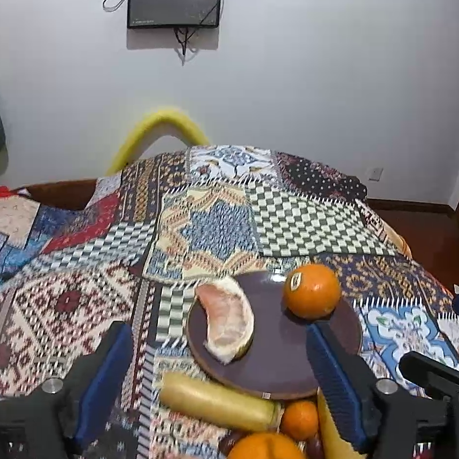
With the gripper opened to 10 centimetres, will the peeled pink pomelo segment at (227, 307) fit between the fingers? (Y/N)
Y
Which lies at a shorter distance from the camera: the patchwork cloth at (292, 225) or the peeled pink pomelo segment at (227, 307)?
The peeled pink pomelo segment
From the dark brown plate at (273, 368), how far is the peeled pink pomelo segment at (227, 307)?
8.5 centimetres
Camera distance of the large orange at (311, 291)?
31.9 centimetres
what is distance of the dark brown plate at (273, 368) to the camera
28.2 centimetres
